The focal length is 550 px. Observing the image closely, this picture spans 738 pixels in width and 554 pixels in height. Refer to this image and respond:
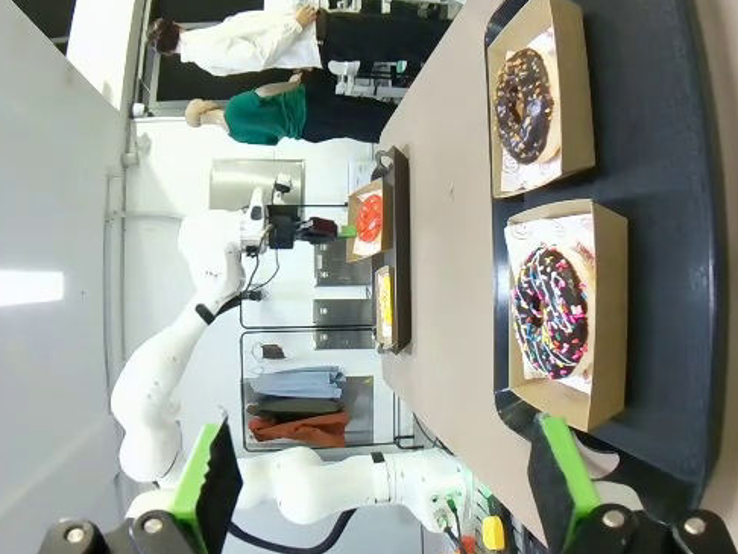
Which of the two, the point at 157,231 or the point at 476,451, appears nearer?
the point at 476,451

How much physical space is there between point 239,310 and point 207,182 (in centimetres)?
104.9

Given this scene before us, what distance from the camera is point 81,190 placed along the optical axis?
331.2 cm

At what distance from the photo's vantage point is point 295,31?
2212 mm

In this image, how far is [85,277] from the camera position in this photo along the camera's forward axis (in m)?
3.399

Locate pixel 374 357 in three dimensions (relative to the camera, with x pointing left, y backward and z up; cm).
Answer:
(-4.2, -434.1, -63.8)

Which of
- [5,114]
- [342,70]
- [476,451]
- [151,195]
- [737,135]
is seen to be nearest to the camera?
[737,135]

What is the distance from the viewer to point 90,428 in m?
3.311

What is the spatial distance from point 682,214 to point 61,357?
11.268ft

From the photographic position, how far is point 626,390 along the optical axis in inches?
12.64

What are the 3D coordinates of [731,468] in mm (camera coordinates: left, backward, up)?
(-185, -228, -98)

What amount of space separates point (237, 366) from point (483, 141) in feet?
12.766

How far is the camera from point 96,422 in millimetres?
3400

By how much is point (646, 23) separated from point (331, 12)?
2336 mm

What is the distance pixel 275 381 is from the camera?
4137 millimetres

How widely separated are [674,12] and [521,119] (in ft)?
0.529

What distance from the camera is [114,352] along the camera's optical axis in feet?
12.566

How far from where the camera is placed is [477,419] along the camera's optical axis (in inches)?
24.38

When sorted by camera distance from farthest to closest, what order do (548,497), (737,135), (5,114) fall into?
1. (5,114)
2. (737,135)
3. (548,497)

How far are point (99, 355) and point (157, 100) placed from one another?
2.127 meters

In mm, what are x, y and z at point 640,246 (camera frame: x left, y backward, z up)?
(-166, -310, 19)

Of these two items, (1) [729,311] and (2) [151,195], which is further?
(2) [151,195]

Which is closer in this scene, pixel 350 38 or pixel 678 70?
pixel 678 70
